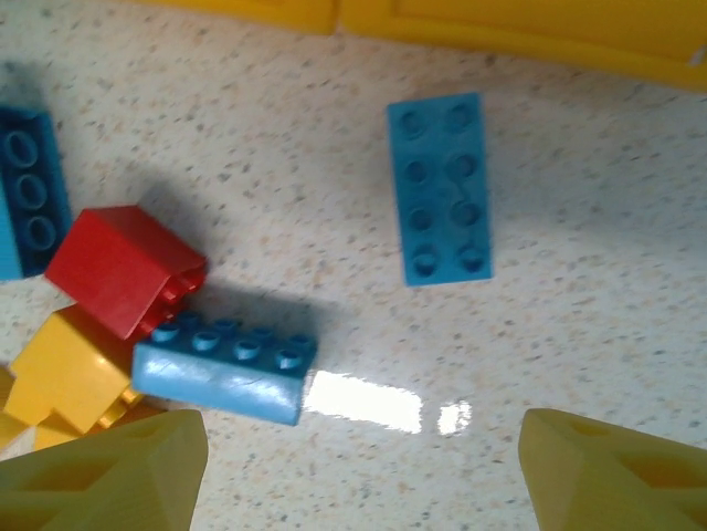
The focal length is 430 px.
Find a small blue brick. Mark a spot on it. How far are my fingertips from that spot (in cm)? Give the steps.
Where the fingertips would meet: at (361, 430), depth ≈ 9.3 cm
Small blue brick: at (438, 155), depth ≈ 14.7 cm
Forward = object depth - fingertip depth = 14.7 - 9.3 = 5.4 cm
Right of the fingertips ≈ 2.7 cm
Down from the fingertips ≈ -7.3 cm
Total distance = √(forward² + right² + down²) = √(5.4² + 2.7² + (-7.3)²) = 9.5 cm
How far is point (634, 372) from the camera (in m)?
0.17
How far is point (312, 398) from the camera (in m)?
0.19
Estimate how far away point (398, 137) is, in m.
0.15
